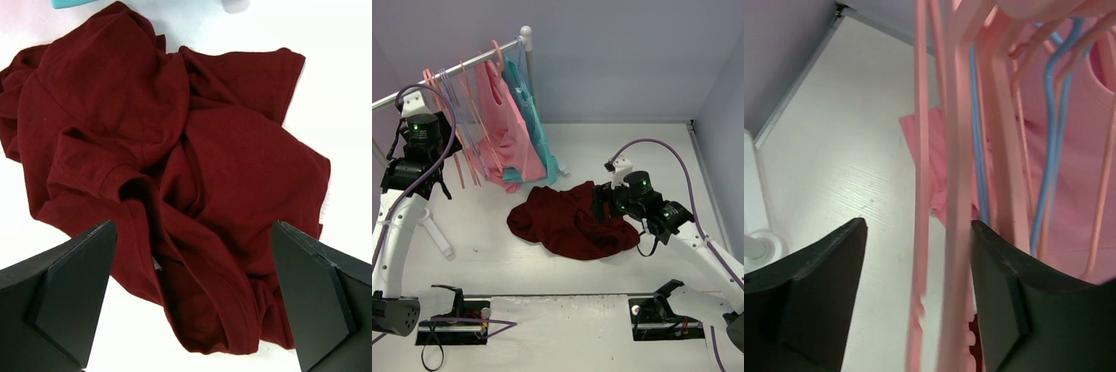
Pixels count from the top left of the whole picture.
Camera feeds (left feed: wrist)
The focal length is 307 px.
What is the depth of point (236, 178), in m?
0.266
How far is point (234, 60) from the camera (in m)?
0.319
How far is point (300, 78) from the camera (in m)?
0.315
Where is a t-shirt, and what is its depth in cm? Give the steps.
Pixel: (141, 132)
Opposite edges: (0, 140), (319, 216)
Apparent span = √((319 - 0)² + (216 - 140)²) = 328 px
True span ≈ 33.6 cm
Distance from the camera = focal length × true span / apparent span = 307 × 33.6 / 328 = 31.4 cm
